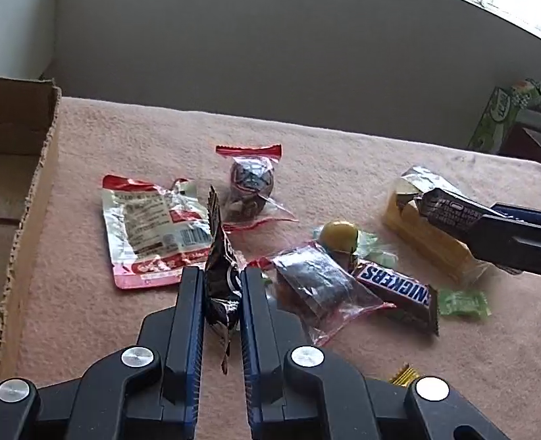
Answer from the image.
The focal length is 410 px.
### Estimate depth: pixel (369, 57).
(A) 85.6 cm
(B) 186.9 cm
A

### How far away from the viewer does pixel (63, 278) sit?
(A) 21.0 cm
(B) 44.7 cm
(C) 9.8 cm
A

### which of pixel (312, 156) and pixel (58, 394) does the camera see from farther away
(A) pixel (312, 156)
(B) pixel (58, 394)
A

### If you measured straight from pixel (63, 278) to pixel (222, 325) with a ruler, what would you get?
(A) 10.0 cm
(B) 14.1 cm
B

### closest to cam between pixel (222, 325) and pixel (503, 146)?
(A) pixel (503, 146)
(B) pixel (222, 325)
B

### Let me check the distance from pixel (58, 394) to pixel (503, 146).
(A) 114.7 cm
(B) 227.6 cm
A

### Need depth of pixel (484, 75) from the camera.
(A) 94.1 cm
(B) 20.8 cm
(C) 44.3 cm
A

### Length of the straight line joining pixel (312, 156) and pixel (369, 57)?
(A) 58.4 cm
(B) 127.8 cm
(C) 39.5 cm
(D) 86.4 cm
A

